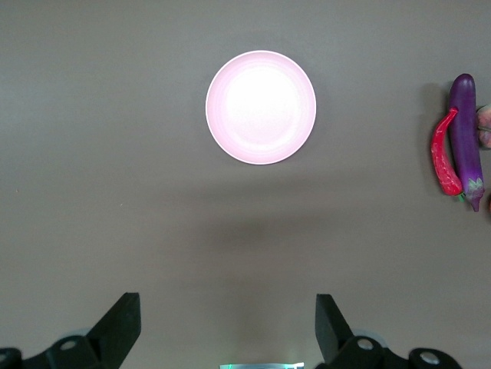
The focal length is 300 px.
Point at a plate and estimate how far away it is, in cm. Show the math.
Location: (261, 95)
Edges: (260, 50), (260, 164)
Span in pixels = 164 − 50 = 114 px
Physical span ≈ 19.8 cm
Depth = focal length × physical span / span in pixels = 300 × 19.8 / 114 = 52.1 cm
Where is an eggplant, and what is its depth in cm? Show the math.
Location: (464, 140)
Edges: (459, 76), (470, 203)
Span in pixels = √((470 − 459)² + (203 − 76)²) = 127 px
Physical span ≈ 23.0 cm
Depth = focal length × physical span / span in pixels = 300 × 23.0 / 127 = 54.3 cm
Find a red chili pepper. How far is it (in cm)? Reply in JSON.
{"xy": [450, 184], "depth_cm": 54.0}
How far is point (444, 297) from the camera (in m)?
0.618
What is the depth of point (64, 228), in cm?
63.0
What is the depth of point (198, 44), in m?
0.534
